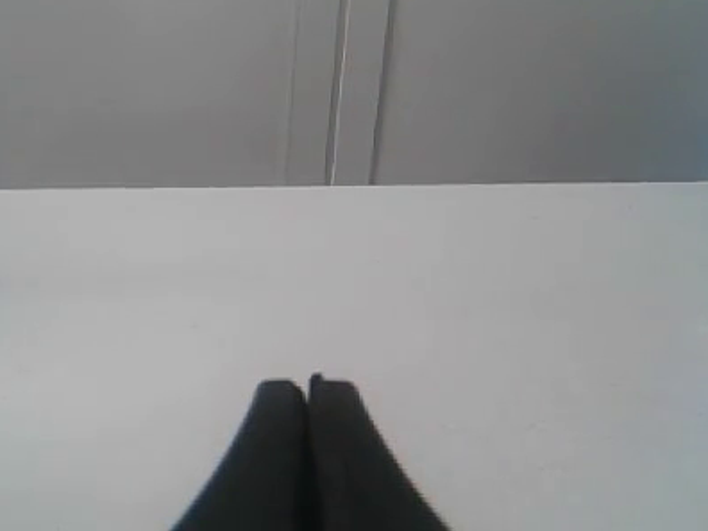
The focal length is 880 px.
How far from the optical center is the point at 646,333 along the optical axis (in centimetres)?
58.9

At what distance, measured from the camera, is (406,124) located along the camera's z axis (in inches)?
45.16

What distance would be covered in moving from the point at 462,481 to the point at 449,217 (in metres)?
0.340

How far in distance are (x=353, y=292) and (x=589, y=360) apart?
15.7cm

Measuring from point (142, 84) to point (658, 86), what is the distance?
0.679 m

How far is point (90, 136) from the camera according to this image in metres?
1.069

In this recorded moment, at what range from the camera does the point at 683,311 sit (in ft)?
2.039

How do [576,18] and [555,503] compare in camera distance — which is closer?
[555,503]

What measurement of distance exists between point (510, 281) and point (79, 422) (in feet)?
1.076

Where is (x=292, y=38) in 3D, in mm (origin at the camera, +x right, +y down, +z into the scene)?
(-75, -279, 1062)

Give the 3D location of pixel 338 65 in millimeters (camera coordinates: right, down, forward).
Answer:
(-19, -251, 1089)

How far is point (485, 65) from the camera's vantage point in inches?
44.47

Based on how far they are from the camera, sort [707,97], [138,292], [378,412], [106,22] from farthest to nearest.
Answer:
[707,97], [106,22], [138,292], [378,412]

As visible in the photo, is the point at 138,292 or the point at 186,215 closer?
the point at 138,292

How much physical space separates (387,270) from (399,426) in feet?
0.620

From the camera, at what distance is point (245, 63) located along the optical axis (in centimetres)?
106.5

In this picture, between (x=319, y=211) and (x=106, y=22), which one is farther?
(x=106, y=22)

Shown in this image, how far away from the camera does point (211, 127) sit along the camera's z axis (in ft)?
3.600

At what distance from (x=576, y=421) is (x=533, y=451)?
4.2cm

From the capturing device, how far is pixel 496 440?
0.468 m

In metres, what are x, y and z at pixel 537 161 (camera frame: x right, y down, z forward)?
(0.248, -0.142, 1.212)

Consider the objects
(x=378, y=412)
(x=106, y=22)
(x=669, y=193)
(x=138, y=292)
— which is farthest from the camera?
(x=106, y=22)

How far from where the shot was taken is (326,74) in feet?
3.585
